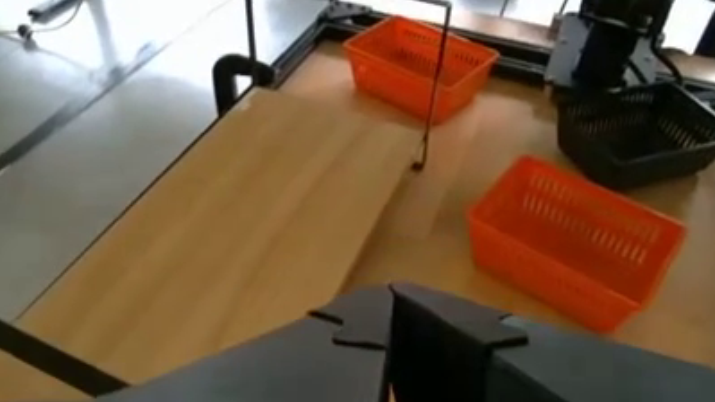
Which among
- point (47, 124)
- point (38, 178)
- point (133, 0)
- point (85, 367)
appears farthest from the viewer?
point (133, 0)

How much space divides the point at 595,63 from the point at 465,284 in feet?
1.171

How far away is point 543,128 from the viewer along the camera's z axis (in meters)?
0.690

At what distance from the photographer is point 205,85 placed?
7.456ft

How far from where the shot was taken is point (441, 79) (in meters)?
0.735

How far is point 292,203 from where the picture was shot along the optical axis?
1.692 ft

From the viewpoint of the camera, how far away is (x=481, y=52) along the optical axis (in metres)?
0.702

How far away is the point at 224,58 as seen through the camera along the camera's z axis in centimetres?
69.5

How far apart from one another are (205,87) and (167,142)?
374mm

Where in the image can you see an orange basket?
[425,60]

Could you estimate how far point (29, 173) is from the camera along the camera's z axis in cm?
182.4

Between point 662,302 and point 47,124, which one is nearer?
point 662,302

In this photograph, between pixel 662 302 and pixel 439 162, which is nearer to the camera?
pixel 662 302

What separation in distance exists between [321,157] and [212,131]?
0.120m

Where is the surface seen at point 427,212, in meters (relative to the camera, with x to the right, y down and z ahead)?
(0.067, 0.012, 0.574)

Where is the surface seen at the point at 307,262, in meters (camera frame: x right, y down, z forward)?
(-0.041, 0.050, 0.466)

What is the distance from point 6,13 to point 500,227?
2.884 meters

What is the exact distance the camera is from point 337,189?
0.532 metres
